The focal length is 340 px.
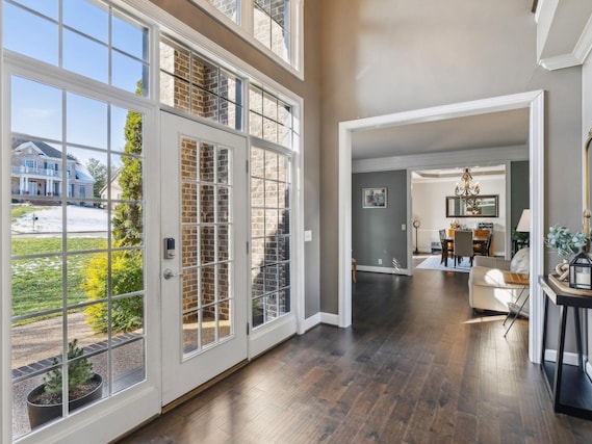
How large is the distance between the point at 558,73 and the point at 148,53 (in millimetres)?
3246

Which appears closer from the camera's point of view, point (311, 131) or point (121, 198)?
point (121, 198)

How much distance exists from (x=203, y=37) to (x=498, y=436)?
3199mm

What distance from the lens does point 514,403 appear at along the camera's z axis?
2.34m

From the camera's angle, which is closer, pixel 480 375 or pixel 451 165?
pixel 480 375

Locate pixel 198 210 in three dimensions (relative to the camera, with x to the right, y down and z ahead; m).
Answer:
(-0.73, -0.09, 2.52)

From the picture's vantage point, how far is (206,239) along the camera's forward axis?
2.58 meters

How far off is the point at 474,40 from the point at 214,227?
2.95m

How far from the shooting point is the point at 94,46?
1.86m

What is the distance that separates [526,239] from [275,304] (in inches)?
224

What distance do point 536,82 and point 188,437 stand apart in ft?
12.4

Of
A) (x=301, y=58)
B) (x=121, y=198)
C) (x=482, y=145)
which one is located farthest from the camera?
(x=482, y=145)

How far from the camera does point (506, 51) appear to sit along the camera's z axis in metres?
3.09

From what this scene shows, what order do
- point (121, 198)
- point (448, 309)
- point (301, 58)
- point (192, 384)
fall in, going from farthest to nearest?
point (448, 309) → point (301, 58) → point (192, 384) → point (121, 198)

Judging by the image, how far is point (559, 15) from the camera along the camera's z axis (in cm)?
230

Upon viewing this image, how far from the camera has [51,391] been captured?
1684mm

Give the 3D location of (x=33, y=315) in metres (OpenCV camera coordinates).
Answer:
(-1.25, 0.44, 1.60)

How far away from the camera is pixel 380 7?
3665 millimetres

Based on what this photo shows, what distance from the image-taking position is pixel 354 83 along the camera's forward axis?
12.6 feet

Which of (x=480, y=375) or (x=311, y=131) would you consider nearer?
(x=480, y=375)

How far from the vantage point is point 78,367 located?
179 centimetres

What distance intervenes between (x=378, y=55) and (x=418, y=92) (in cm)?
63

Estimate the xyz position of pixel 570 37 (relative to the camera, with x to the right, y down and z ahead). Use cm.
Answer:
(200, -134, 252)
